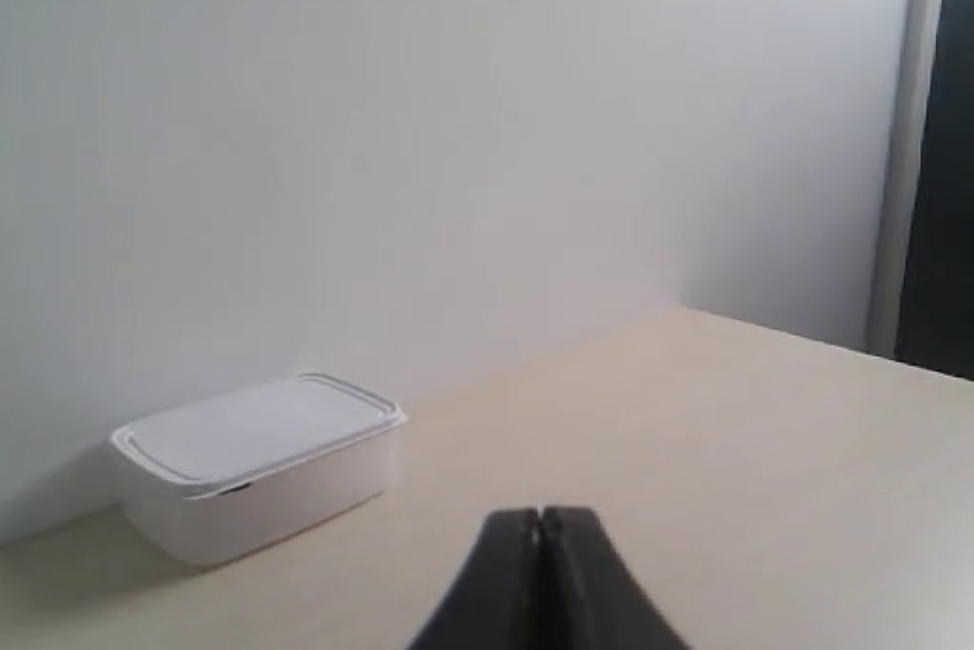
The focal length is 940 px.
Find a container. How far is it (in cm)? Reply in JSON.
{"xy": [258, 464], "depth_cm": 62.3}
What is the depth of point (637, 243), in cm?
106.2
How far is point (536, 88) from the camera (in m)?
0.882
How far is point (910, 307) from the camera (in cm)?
160.0
